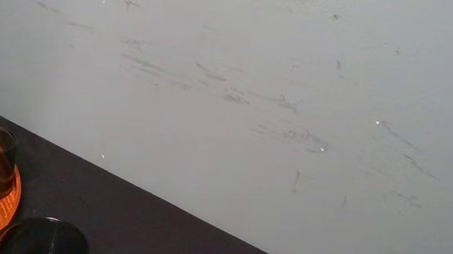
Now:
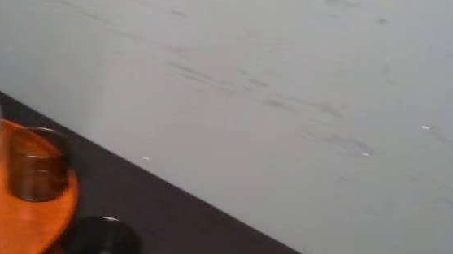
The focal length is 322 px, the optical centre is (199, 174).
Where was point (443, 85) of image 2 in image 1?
[392, 81]
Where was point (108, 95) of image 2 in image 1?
[59, 89]
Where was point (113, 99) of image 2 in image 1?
[65, 93]
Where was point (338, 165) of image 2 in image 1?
[296, 160]
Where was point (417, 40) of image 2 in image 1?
[367, 37]
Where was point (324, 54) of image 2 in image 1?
[279, 49]
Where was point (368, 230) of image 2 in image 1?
[326, 225]
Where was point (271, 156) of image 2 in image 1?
[229, 152]
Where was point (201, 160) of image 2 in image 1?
[158, 157]
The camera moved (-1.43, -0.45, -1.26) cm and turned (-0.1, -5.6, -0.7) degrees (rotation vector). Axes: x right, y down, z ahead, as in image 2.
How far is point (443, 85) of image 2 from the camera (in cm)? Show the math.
Same point in image 1: (392, 81)
Lens distortion: small
Without the rotation = (392, 81) rotated by (0.1, 5.6, 0.7) degrees = (439, 77)
Parallax in y = 77 − 85 = -8 px, too small to triangulate
Depth by eye ≈ 32.0 cm
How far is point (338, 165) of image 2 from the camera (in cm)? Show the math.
Same point in image 1: (296, 160)
Lens distortion: small
Without the rotation = (296, 160) rotated by (0.1, 5.6, 0.7) degrees = (332, 160)
Parallax in x = 332 − 338 = -6 px, too small to triangulate
Depth by eye ≈ 38.3 cm
